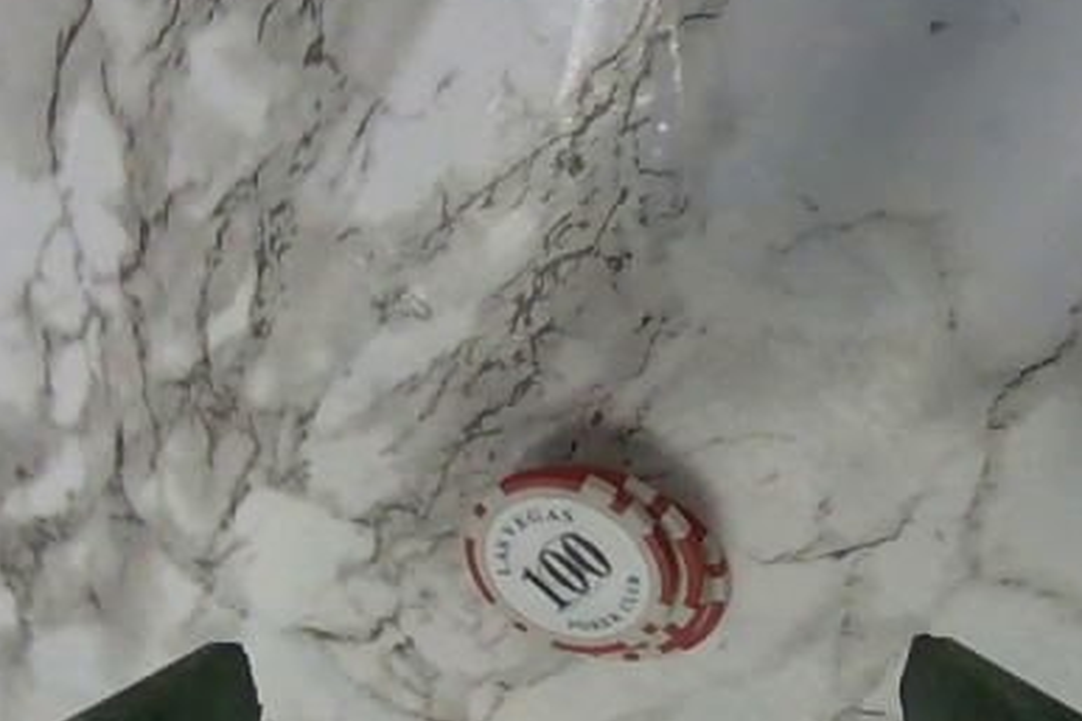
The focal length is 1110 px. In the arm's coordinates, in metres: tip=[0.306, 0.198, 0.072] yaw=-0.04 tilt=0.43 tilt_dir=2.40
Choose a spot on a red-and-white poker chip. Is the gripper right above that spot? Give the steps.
Red-and-white poker chip: at (590, 559)
Spot straight below the gripper: (698, 458)
Offset right in the picture ≈ -0.016 m
Offset up in the picture ≈ -0.018 m
Picture right, in the arm's axes = (cos(yaw), sin(yaw)) = (cos(-0.04), sin(-0.04)) = (0.999, -0.040)
Picture up, in the arm's axes = (-sin(yaw), cos(yaw)) = (0.040, 0.999)
Move = offset right × picture right + offset up × picture up = -0.016 × (0.999, -0.040) + (-0.018) × (0.040, 0.999) = (-0.017, -0.017) m
New position = tip + move = (0.306, 0.198) + (-0.017, -0.017) = (0.289, 0.181) m
Length of the move = √((-0.017)² + (-0.017)²) = 0.024 m
Lined up (within 0.02 m)? 0.024 ≥ 0.02, so no
